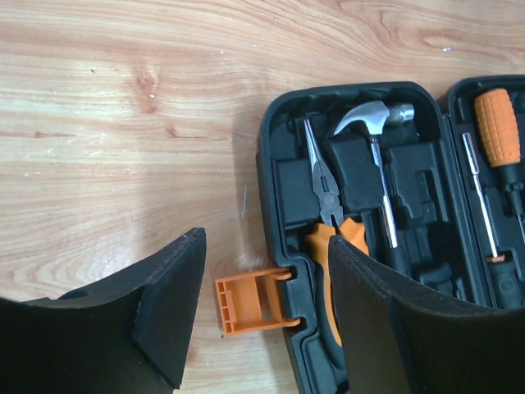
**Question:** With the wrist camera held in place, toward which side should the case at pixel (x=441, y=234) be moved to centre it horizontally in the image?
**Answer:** left

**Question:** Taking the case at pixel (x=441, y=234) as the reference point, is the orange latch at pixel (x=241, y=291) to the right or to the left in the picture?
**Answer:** left

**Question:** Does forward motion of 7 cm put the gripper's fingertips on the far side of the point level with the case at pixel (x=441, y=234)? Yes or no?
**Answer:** yes

